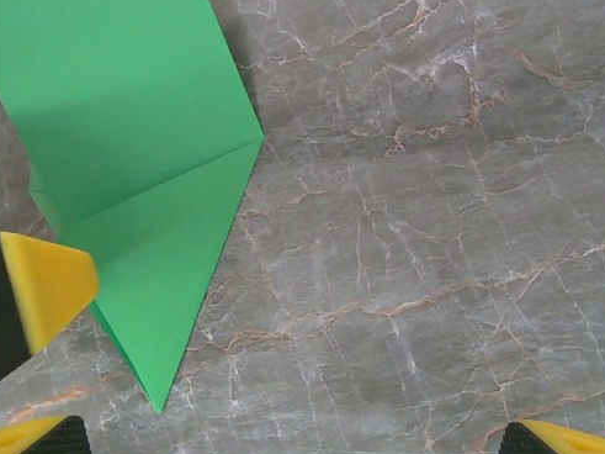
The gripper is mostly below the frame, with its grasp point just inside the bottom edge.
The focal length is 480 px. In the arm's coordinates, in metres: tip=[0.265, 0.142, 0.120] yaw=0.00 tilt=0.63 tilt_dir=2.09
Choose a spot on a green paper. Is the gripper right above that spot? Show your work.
Green paper: at (107, 62)
Where the gripper would land: (384, 368)
Gap right in the image ≈ -0.107 m
Gap up in the image ≈ 0.128 m
Image right, in the arm's axes = (cos(yaw), sin(yaw)) = (cos(0.00), sin(0.00)) = (1.000, 0.000)
Image up, in the arm's axes = (-sin(yaw), cos(yaw)) = (0.000, 1.000)
Move = gap right × image right + gap up × image up = -0.107 × (1.000, 0.000) + 0.128 × (0.000, 1.000) = (-0.107, 0.128) m
New position = tip + move = (0.265, 0.142) + (-0.107, 0.128) = (0.158, 0.270) m
Distance to move = √((-0.107)² + 0.128²) = 0.167 m
Lined up (within 0.02 m)? 0.167 ≥ 0.02, so no
